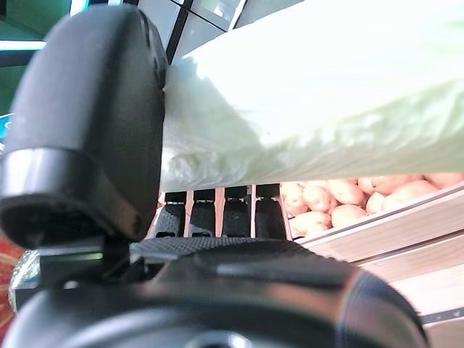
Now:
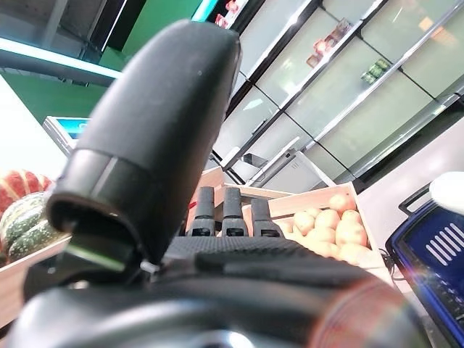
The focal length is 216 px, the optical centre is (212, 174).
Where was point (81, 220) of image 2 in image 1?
on the gripper
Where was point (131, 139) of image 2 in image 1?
moved
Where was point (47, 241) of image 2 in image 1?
hidden
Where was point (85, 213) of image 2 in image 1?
on the gripper
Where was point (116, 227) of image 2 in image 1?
on the gripper
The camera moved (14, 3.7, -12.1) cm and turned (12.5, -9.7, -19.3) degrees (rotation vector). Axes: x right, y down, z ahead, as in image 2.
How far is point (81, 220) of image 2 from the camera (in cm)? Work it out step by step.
Match in image 1: it moves with the camera, so can't triangulate
Depth by eye ≈ 5.5 cm
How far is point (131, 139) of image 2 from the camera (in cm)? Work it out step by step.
Match in image 1: it moved, so can't triangulate
Depth by eye ≈ 5.8 cm
